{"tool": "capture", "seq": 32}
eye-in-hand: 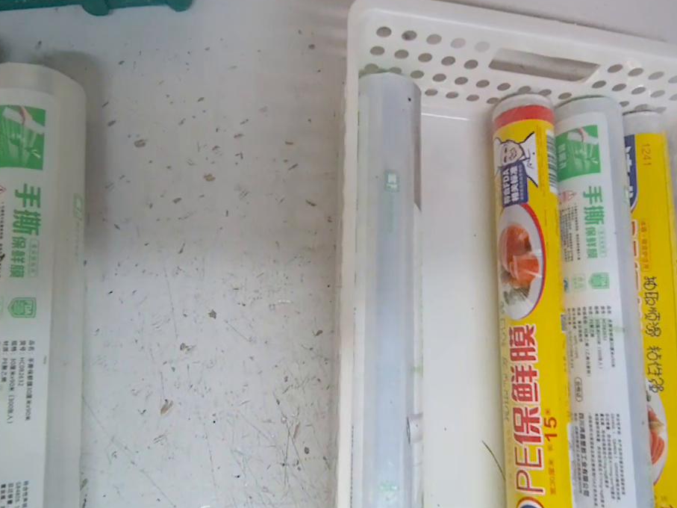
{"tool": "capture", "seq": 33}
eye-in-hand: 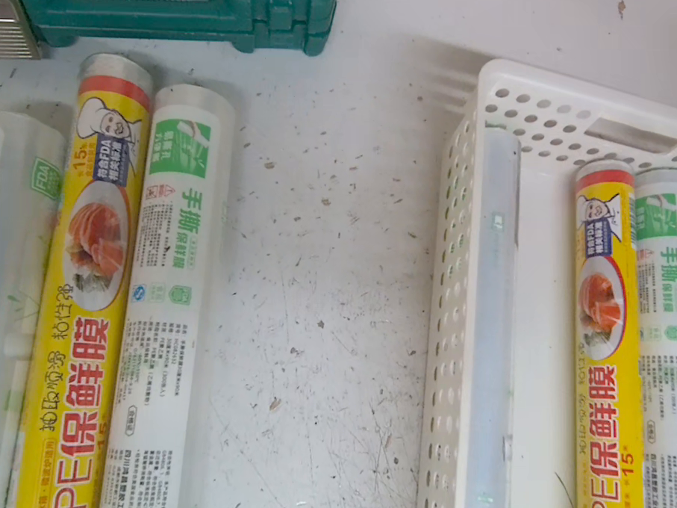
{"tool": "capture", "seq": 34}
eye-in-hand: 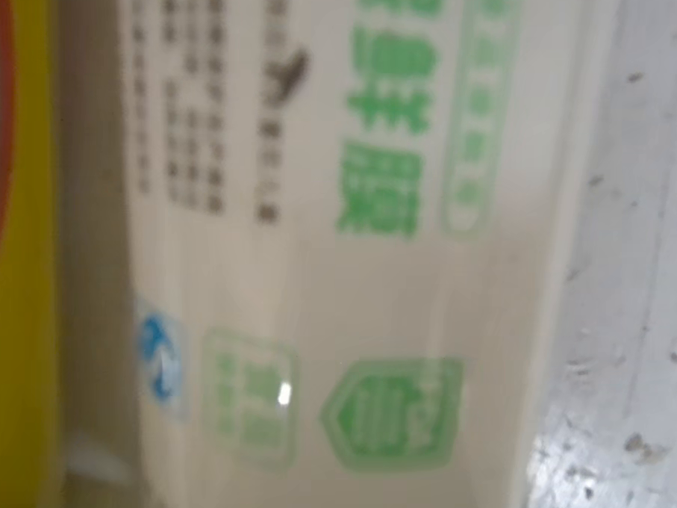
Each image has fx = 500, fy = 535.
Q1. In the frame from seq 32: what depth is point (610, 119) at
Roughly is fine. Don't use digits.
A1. Thirteen inches

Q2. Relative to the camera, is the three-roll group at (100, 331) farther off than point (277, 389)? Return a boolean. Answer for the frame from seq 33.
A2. False

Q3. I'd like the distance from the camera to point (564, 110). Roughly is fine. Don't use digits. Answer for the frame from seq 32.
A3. Thirteen inches

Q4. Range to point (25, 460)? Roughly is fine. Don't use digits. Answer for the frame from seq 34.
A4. Three inches

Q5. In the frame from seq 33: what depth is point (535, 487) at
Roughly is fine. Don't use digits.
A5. Thirteen inches

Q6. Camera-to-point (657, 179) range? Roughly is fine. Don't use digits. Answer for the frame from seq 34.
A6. Three inches

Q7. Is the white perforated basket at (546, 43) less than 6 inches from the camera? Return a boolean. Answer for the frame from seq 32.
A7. False

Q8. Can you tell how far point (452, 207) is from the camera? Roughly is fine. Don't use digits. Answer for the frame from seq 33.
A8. Thirteen inches

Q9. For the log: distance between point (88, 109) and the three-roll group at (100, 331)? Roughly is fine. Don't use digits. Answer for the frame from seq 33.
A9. Five inches

